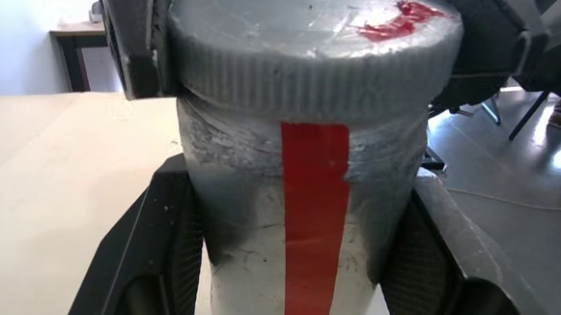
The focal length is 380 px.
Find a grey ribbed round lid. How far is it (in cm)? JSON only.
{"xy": [336, 71], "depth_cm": 5.2}
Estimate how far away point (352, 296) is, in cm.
7.7
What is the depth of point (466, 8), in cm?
6.3
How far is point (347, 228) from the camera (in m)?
0.06
